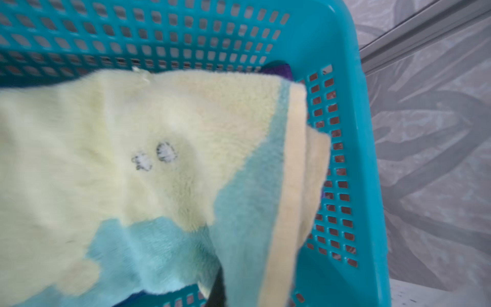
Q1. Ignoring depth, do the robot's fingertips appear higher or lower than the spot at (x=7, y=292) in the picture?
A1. Higher.

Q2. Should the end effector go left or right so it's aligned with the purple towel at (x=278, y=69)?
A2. Right.

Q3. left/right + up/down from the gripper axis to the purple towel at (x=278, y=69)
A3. Right 41 millimetres; up 81 millimetres.

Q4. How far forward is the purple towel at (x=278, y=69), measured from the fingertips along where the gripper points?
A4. 128 millimetres.

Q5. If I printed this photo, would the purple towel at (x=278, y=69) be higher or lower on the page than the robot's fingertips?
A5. Higher.

